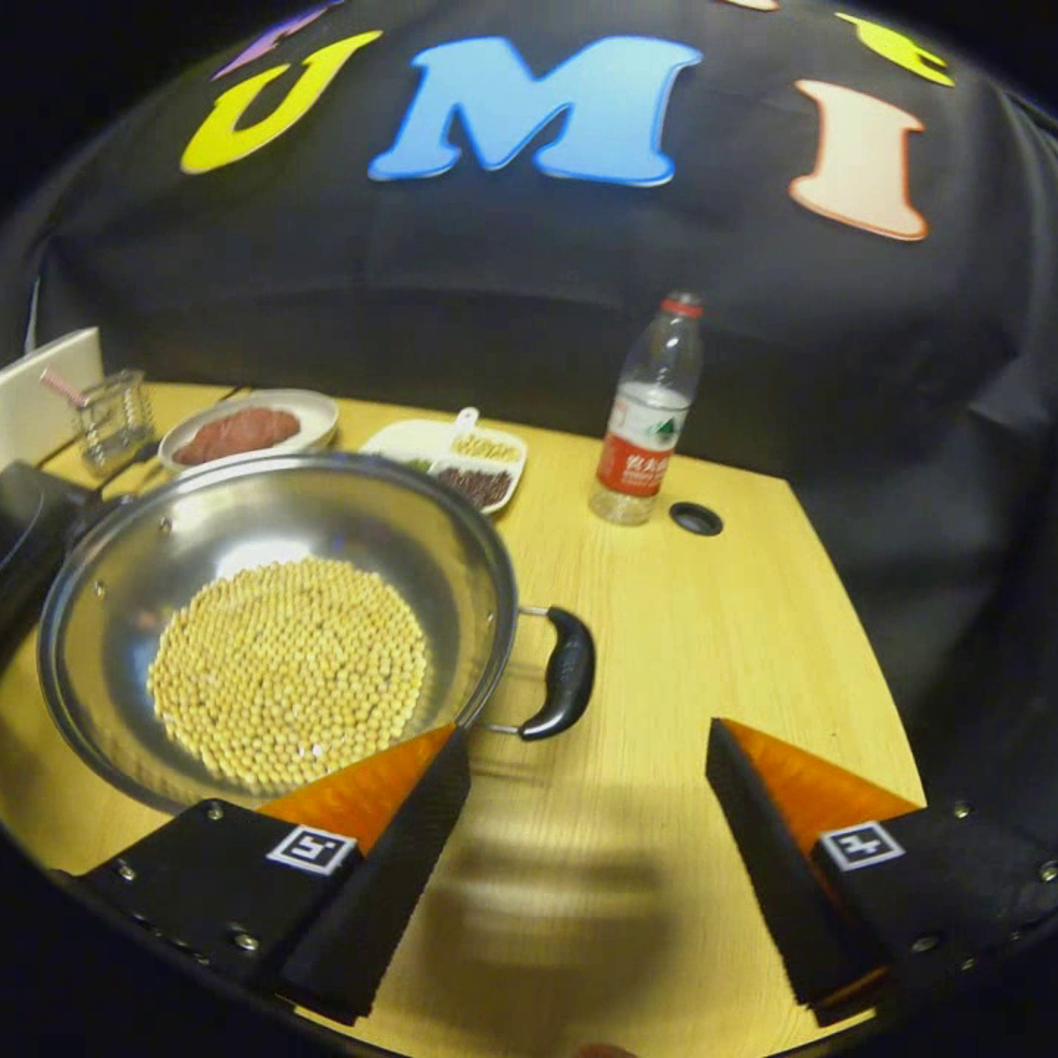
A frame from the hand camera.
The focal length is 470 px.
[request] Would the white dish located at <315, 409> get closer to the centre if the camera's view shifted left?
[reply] yes
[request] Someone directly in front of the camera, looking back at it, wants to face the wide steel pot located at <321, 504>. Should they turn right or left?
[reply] right
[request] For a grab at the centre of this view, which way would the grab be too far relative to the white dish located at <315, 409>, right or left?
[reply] right
